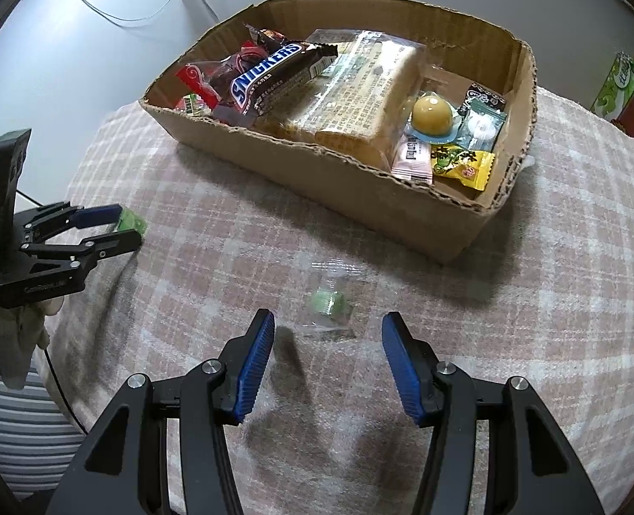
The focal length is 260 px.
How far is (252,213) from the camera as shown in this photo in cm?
16.2

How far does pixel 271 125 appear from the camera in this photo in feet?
0.418

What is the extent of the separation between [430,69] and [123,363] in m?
0.337

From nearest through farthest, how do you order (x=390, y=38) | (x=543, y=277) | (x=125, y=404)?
(x=125, y=404) → (x=543, y=277) → (x=390, y=38)

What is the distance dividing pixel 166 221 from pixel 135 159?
124 mm

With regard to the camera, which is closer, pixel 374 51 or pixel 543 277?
pixel 543 277

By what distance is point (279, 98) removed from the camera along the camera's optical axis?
122 millimetres

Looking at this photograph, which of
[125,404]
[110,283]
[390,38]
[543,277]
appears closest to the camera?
[125,404]

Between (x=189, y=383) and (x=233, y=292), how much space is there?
0.278 ft

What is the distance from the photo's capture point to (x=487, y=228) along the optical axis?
0.124 metres

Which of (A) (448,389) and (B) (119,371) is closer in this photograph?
(A) (448,389)

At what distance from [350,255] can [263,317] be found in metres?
0.057

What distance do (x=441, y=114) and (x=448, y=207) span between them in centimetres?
8.8

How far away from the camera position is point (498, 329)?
0.353 feet

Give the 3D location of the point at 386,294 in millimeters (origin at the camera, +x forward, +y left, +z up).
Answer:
(129, -35, -19)

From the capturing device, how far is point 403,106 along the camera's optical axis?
0.440 feet

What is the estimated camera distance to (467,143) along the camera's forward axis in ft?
0.410

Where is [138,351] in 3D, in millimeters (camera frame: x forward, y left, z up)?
(150, 131, -70)

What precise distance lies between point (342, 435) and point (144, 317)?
152mm

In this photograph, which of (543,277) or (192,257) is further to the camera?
(192,257)

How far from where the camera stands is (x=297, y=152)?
9.3 centimetres

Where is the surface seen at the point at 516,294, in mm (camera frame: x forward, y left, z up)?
(110, -106, -21)

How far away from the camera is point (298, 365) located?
0.415 ft
